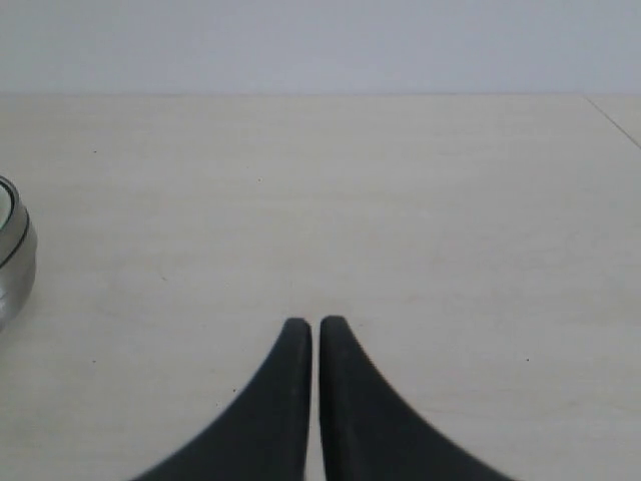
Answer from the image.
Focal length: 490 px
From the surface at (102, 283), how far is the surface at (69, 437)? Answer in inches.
5.0 in
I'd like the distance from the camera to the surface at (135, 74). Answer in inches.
25.9 in
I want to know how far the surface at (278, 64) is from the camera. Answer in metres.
0.649 m
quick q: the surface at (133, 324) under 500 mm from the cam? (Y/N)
Y
